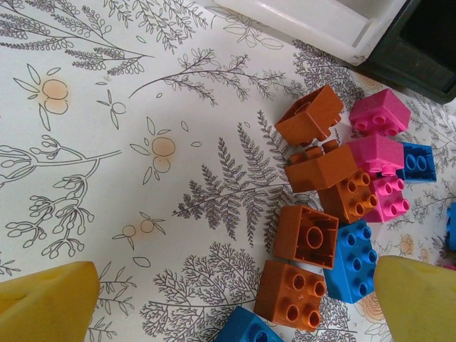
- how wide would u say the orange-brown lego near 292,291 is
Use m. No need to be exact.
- 0.04 m
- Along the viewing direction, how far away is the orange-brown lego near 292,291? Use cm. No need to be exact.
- 15 cm
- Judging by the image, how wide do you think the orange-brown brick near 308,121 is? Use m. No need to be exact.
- 0.04 m
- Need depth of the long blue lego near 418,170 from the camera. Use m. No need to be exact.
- 0.23 m
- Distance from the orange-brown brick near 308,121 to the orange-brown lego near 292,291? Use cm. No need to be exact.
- 10 cm
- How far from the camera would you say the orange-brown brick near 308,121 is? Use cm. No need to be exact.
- 17 cm
